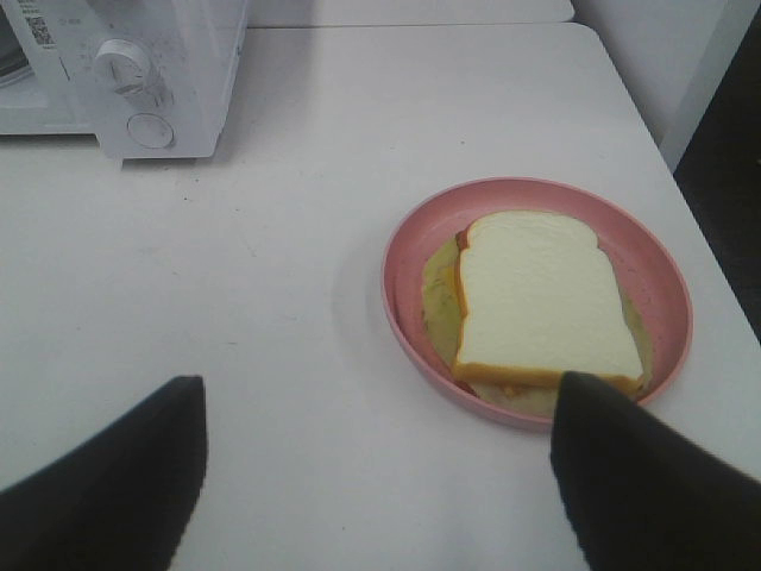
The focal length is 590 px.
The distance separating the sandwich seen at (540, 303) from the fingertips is 26.9 cm.
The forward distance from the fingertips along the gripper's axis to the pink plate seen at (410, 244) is 31.9 cm.
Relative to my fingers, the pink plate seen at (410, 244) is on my right.
